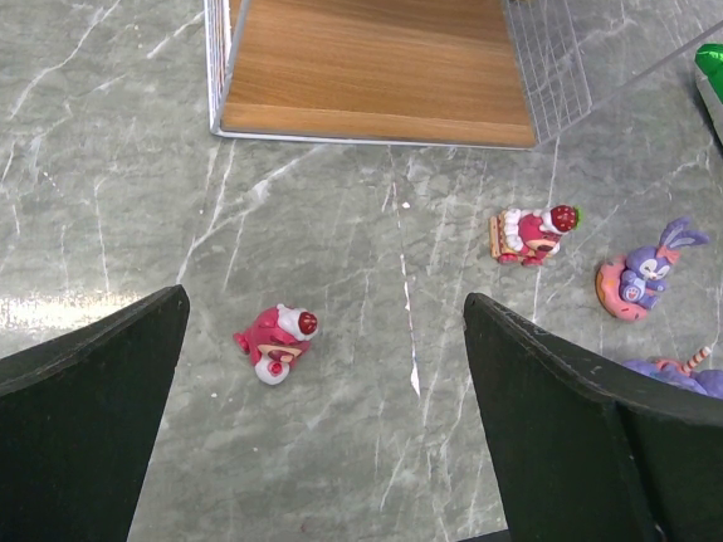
I need to move sideways to line up with the pink-red round toy at pixel (278, 337), and the move is 3.3cm left.
Measured along the approach axis, the fingertips are short of the pink-red round toy at pixel (278, 337) by 6.1cm.
